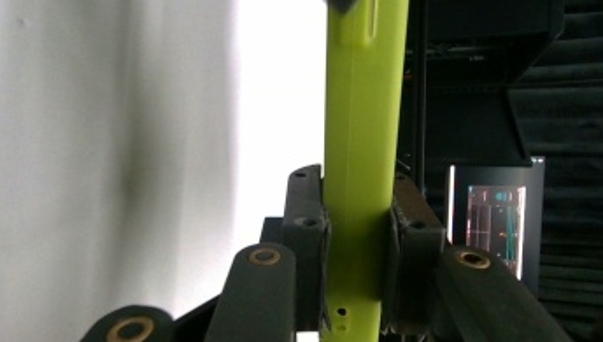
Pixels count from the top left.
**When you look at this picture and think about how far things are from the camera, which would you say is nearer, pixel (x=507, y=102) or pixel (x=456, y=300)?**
Pixel (x=456, y=300)

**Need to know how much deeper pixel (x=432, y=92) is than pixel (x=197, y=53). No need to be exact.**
137 centimetres

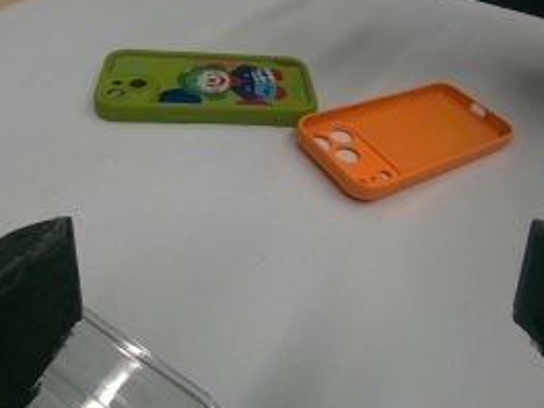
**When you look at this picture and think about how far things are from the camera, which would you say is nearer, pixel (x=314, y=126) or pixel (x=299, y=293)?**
Pixel (x=299, y=293)

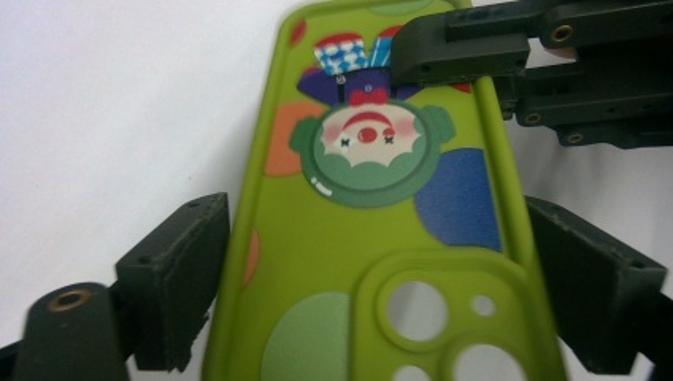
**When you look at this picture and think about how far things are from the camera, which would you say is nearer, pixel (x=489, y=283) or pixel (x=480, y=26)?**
Pixel (x=489, y=283)

